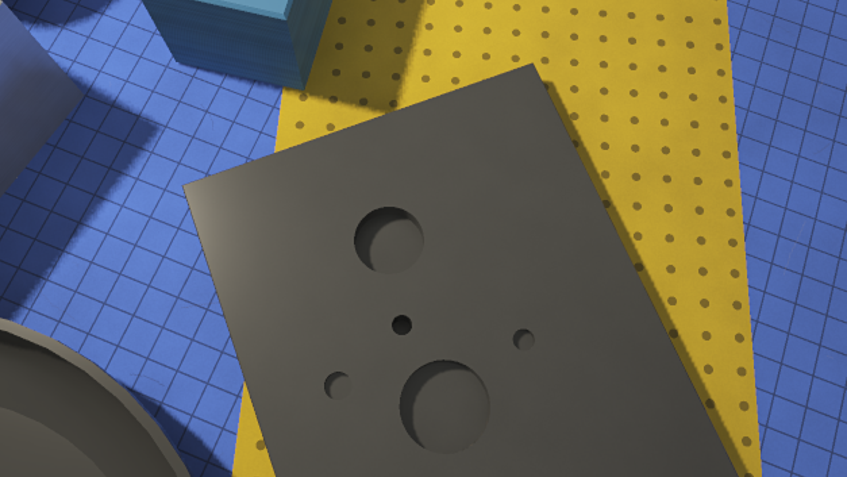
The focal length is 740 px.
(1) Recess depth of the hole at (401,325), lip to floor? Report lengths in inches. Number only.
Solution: 0.5
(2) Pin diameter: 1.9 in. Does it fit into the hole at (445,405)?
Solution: no
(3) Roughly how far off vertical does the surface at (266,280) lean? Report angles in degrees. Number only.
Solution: 90
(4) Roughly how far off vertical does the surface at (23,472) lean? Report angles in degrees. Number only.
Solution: 90
